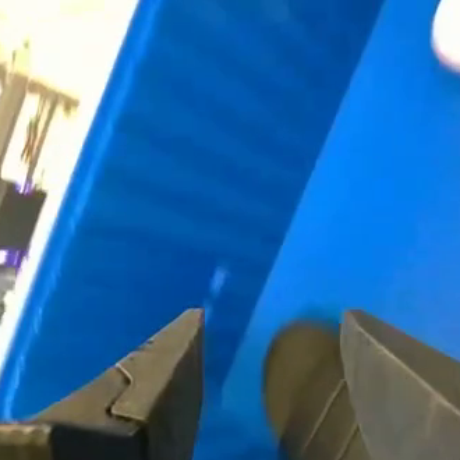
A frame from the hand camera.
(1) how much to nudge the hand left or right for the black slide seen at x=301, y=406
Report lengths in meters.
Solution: Right: 0.03 m.
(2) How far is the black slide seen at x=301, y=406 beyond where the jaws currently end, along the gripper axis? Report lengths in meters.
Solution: 0.17 m.
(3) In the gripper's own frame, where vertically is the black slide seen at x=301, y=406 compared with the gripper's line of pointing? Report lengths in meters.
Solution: Down: 0.16 m.
